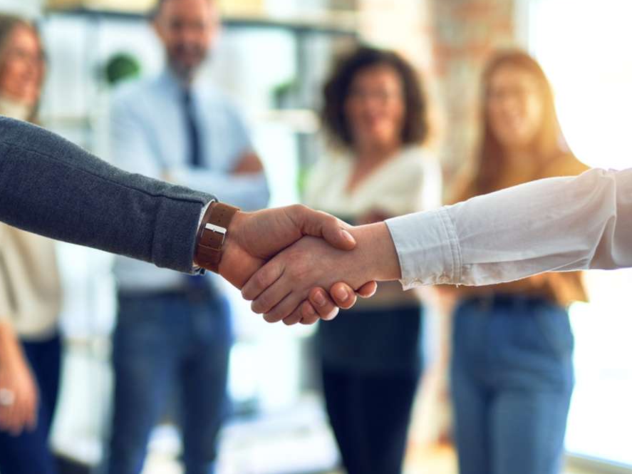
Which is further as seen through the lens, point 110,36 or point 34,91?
point 110,36

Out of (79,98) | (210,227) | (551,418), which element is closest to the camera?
(210,227)

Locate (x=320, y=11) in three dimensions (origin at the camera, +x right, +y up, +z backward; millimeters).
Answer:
(19, 1035, -4318)

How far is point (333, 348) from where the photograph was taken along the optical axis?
2.37 meters

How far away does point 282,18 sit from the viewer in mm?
3812

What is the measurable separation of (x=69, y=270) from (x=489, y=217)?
95.9 inches

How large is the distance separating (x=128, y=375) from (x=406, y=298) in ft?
2.46

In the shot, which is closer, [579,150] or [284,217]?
[284,217]

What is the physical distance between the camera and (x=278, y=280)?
1.59 m

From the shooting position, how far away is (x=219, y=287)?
8.48 ft

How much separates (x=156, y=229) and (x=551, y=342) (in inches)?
44.5

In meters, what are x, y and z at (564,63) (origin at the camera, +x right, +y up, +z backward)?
(1.11, 0.78, -4.26)

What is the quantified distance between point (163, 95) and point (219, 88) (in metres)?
1.44

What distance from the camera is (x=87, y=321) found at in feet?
11.8

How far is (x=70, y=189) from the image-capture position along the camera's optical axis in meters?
1.24

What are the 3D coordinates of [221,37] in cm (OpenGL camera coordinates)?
(-41, 85, -400)

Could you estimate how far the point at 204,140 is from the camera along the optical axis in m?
2.64

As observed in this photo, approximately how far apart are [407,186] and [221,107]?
0.63 meters

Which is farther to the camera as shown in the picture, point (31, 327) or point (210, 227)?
point (31, 327)

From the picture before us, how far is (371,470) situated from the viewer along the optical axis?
91.7 inches

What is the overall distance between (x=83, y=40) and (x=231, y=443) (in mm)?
1694

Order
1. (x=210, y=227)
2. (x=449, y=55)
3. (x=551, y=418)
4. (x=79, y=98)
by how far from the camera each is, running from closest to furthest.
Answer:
(x=210, y=227) < (x=551, y=418) < (x=79, y=98) < (x=449, y=55)

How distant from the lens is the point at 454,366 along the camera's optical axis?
228cm
